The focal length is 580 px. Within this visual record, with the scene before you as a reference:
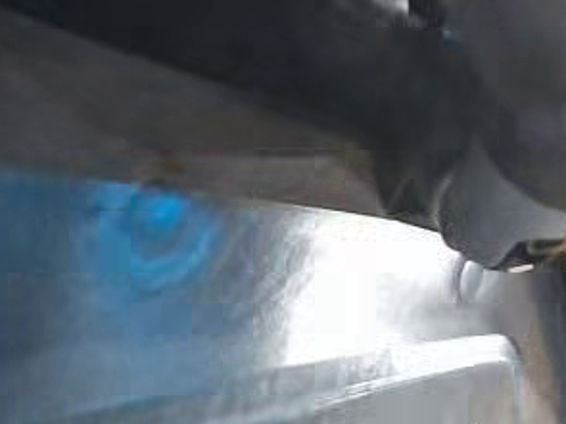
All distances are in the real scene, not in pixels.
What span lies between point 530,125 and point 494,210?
0.067ft

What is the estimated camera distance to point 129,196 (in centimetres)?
9.9

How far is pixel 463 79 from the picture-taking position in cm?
9.4

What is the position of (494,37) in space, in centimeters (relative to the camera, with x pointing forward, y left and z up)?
(6.3, -2.5, 2.0)

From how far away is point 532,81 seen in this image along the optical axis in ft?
0.212

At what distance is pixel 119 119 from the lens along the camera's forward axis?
0.105 meters

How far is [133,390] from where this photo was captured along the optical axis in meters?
0.090

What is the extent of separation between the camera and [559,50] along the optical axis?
0.189 ft

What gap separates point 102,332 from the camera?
0.090m

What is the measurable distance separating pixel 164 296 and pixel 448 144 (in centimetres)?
5.5

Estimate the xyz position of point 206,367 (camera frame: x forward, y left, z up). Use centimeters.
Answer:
(9.8, 1.1, -2.4)

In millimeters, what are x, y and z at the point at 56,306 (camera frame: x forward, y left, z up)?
(87, 29, -12)

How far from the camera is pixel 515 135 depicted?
74mm

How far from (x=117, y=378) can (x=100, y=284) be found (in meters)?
0.013

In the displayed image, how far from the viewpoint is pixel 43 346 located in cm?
8.4

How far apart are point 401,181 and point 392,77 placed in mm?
22

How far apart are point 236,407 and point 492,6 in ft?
0.237

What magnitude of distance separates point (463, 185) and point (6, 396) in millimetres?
68
